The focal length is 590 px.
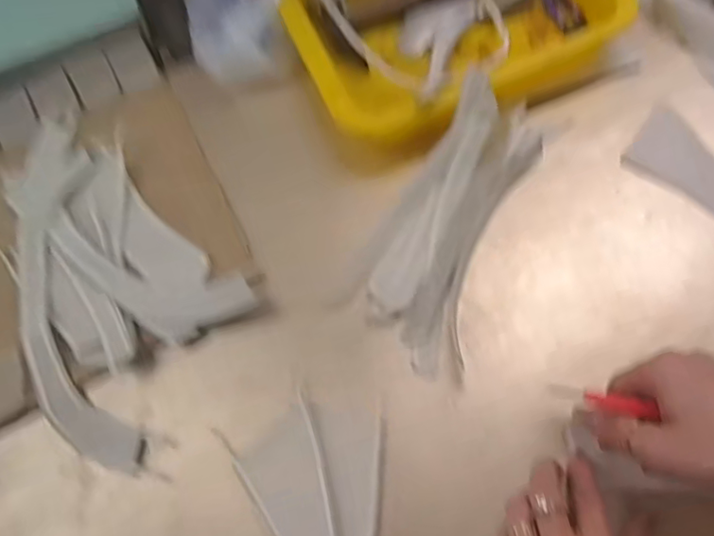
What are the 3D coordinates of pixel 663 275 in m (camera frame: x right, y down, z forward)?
(0.212, 0.005, 0.380)

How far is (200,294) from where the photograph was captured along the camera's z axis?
431 mm

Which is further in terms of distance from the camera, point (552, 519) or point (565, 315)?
point (565, 315)

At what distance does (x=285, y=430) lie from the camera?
1.268ft

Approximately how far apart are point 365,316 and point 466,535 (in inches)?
6.23

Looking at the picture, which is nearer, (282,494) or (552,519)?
(552,519)

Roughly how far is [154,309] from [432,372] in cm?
19.8

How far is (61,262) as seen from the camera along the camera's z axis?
0.46 metres

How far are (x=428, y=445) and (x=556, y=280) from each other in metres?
0.14

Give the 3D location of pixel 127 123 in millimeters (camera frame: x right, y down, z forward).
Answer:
(-178, -114, 510)

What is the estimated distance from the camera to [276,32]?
49.4 centimetres

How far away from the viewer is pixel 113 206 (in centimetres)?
47.6

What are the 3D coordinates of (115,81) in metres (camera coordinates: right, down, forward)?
(-0.194, -0.152, 0.531)

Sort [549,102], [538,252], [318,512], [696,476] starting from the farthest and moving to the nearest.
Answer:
[549,102]
[538,252]
[318,512]
[696,476]

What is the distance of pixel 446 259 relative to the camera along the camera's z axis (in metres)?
0.41

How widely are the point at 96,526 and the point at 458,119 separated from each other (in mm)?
360

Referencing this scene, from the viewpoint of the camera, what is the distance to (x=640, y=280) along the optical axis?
38.2 centimetres

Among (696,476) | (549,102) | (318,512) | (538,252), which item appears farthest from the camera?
(549,102)

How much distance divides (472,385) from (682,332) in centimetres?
14.3

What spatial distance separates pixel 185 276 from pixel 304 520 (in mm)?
189

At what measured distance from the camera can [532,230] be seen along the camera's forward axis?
41.6 cm

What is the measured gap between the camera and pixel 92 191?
19.00 inches

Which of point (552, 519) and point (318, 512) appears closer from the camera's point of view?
point (552, 519)
